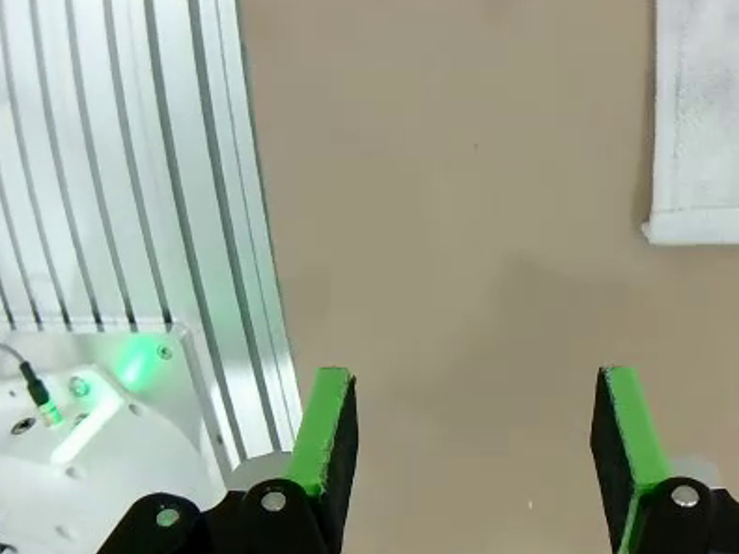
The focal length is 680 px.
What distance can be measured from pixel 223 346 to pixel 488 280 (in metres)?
0.256

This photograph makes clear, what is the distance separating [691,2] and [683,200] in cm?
7.6

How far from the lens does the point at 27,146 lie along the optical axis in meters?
0.428

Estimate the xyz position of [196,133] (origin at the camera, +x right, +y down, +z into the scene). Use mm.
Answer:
(-108, -87, 405)

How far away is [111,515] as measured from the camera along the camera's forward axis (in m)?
0.414

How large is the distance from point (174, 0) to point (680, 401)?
0.352 metres

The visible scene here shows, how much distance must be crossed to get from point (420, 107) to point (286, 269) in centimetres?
8.7

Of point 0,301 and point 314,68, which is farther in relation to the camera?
point 0,301

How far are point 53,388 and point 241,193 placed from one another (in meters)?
0.216

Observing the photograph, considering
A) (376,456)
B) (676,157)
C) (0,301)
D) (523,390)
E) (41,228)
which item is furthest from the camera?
(0,301)

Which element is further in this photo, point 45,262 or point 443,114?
point 45,262

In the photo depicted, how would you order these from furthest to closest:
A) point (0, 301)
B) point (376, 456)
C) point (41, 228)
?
point (0, 301), point (41, 228), point (376, 456)

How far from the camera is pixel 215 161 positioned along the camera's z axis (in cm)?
41.1

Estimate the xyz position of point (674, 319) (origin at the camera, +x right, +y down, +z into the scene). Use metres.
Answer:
(0.126, 0.019, 0.260)

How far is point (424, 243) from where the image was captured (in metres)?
0.262

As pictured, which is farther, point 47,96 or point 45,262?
point 45,262

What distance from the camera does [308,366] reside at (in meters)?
0.295

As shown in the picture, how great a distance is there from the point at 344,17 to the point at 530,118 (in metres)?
0.077

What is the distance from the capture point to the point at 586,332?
26.9 cm

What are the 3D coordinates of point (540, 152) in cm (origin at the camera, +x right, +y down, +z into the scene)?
(6.3, -4.6, 24.0)

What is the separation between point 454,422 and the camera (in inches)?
11.68

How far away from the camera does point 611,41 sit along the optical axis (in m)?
0.219

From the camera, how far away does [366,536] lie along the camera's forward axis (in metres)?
0.337
